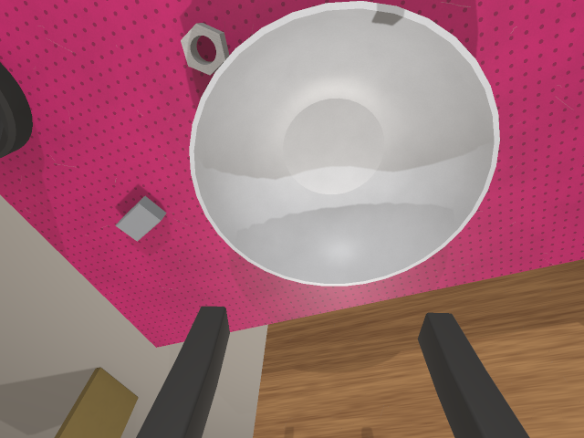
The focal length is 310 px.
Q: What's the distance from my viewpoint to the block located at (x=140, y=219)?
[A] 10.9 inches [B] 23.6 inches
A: [A]
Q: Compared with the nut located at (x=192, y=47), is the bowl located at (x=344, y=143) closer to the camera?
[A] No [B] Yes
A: [A]
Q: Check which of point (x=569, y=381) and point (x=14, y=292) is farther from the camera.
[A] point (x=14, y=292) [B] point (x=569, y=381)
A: [A]
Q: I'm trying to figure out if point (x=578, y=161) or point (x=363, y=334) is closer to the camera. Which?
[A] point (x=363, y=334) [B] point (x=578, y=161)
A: [B]
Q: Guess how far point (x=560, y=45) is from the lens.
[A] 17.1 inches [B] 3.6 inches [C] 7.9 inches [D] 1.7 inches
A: [C]
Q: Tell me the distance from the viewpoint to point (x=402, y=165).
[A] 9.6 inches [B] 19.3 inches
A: [A]
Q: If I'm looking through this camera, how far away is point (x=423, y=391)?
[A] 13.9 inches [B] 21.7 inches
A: [B]
